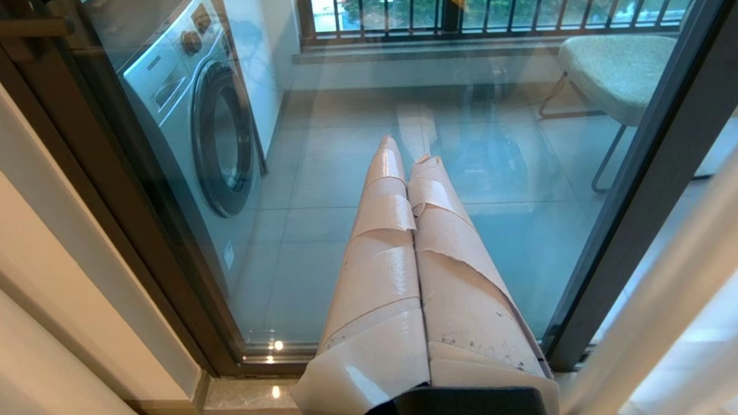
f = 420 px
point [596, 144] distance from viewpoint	27.4 inches
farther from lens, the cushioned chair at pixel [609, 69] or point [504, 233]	point [504, 233]
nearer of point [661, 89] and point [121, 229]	point [661, 89]
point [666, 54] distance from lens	23.1 inches
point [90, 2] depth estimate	21.6 inches
